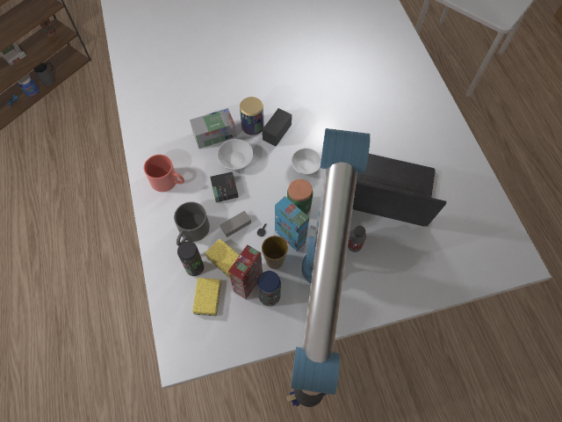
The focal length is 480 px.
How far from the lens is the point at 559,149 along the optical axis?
2412 millimetres

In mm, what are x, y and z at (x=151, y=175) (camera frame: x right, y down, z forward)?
(-402, -110, 1493)

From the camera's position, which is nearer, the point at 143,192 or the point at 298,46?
the point at 143,192

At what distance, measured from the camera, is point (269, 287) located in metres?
1.209

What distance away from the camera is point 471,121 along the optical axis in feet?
8.144

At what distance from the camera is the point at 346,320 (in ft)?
4.285

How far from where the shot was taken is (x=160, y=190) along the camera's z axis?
1.468 metres

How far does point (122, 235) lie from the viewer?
2179 mm

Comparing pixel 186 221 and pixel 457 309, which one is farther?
pixel 457 309

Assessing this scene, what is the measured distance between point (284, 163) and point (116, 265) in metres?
1.019

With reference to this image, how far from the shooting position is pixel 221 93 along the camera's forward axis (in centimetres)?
165.1

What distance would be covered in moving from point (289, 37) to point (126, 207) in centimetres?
108.5

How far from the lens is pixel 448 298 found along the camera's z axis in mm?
1336

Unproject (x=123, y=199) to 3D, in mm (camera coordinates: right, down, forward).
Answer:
(-741, -56, 2261)

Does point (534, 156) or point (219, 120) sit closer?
point (219, 120)

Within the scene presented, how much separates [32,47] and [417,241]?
7.043 ft

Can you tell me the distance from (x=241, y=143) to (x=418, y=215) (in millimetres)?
586

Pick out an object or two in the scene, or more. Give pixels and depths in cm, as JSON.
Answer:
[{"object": "bowl", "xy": [234, 154], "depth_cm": 153.6}, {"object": "block", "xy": [235, 223], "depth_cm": 140.5}, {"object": "box", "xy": [213, 128], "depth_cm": 149.6}]
